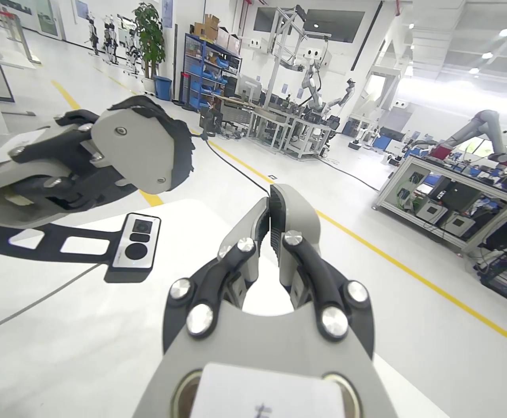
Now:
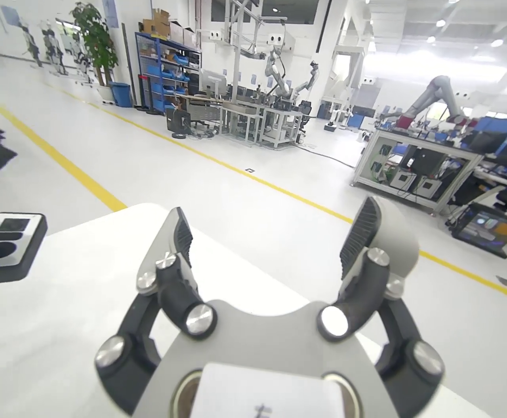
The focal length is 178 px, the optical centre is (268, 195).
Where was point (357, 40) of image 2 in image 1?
[395, 63]
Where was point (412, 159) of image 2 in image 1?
[443, 191]
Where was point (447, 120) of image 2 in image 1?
[489, 157]
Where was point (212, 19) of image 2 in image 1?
[254, 28]
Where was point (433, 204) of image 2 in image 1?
[462, 244]
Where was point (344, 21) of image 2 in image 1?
[384, 43]
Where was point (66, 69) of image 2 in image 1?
[117, 59]
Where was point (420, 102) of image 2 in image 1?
[461, 134]
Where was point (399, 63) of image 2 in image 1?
[438, 90]
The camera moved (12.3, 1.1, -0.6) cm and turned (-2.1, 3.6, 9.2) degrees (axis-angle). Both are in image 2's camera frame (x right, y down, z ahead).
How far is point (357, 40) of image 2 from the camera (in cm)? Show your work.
Match in image 1: (395, 63)
Lens distortion: small
With the camera's turn undone = (395, 63) rotated by (2.1, -3.6, -9.2) degrees = (360, 40)
Parallax in x = 360 - 357 = 3 px, too small to triangulate
Depth ~ 644.2 cm
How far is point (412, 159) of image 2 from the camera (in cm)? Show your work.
Match in image 1: (443, 191)
Lens distortion: small
With the camera's turn undone = (443, 191) rotated by (2.1, -3.6, -9.2) degrees = (420, 159)
Parallax in x = 420 - 412 = 8 px, too small to triangulate
Depth ~ 291.7 cm
